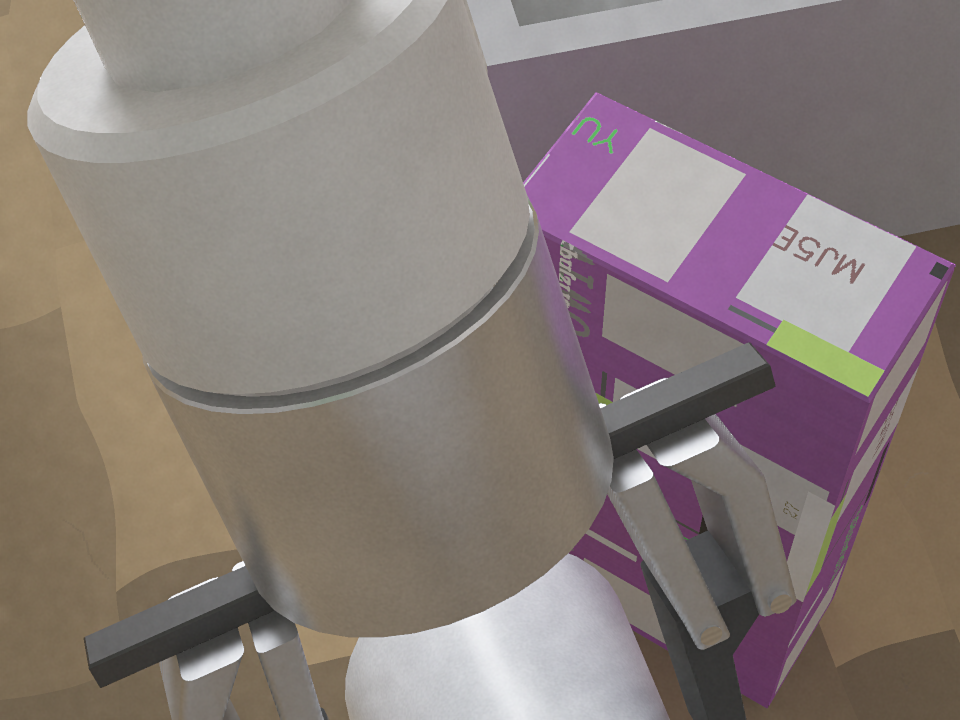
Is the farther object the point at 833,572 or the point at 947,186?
the point at 947,186

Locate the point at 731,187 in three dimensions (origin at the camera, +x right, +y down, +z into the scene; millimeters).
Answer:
(55, -37, 386)

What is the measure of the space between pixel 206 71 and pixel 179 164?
0.016 m

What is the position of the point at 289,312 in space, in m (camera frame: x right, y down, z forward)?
(-0.028, -0.007, 0.259)

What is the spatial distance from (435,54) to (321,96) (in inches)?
0.82

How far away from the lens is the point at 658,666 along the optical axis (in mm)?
505

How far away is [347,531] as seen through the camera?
0.284m

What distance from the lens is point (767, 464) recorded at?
1.305 ft

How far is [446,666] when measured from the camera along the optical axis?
381mm

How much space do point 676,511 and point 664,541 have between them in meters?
0.112

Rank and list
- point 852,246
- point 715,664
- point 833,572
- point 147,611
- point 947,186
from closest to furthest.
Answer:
point 147,611, point 715,664, point 852,246, point 833,572, point 947,186

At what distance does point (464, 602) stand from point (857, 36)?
0.857 ft

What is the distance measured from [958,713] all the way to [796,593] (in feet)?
0.303

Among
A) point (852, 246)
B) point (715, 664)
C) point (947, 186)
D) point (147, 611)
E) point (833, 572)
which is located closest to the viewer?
point (147, 611)

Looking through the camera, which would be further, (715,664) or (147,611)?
(715,664)

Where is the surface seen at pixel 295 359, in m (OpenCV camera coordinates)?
(-0.027, 0.000, 0.264)

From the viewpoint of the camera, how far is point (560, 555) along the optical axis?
299 mm

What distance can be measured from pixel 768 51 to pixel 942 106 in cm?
7.2

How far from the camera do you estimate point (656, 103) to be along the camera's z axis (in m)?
0.497

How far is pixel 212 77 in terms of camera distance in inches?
9.95

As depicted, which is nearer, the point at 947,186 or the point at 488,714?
the point at 488,714

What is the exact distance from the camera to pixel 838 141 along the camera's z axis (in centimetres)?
53.3

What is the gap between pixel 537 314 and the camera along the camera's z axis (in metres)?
0.285
